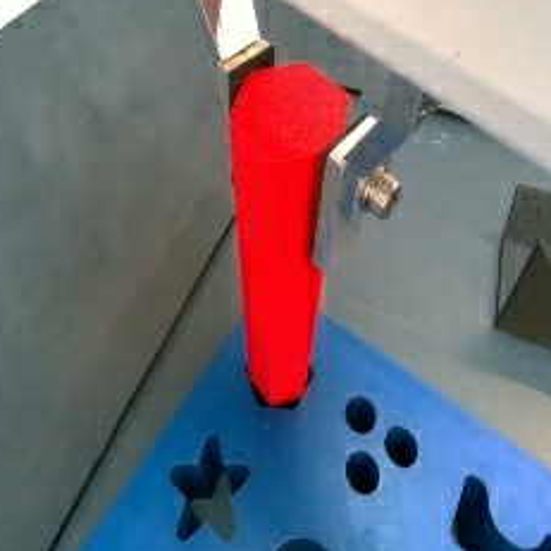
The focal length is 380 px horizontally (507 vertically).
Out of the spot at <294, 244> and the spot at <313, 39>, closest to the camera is the spot at <294, 244>.
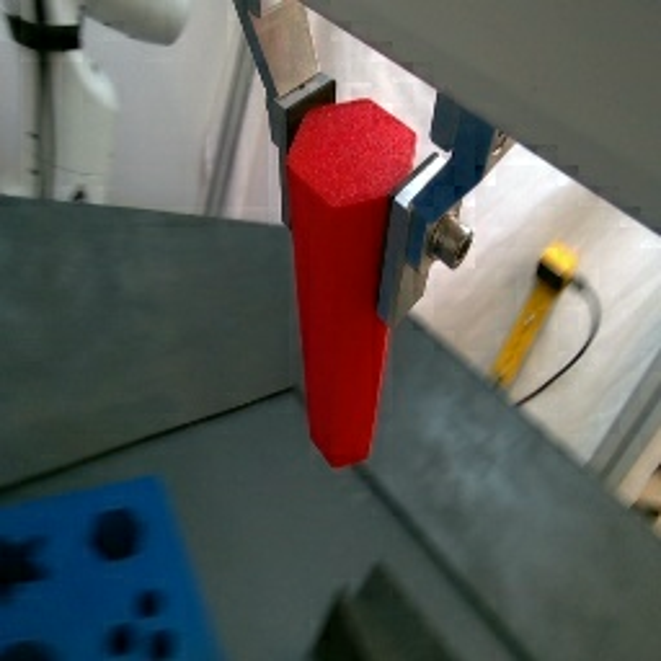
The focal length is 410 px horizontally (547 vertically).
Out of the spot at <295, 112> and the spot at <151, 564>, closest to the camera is the spot at <295, 112>.
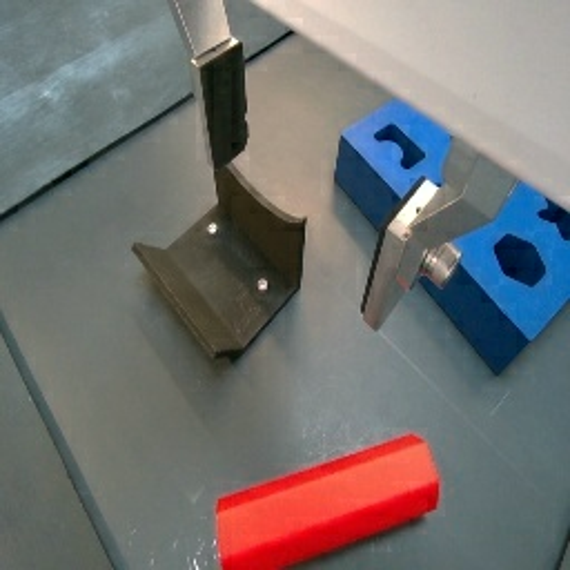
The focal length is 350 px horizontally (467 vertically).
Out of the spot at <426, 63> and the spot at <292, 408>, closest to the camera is the spot at <426, 63>.
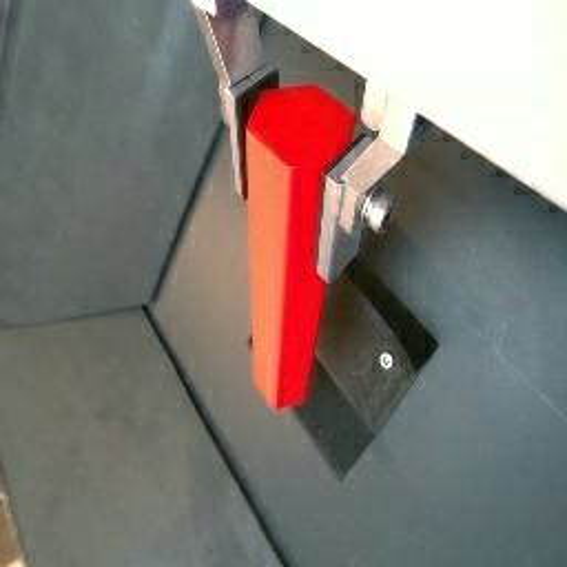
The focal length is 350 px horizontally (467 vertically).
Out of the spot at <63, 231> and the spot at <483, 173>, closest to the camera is the spot at <483, 173>.
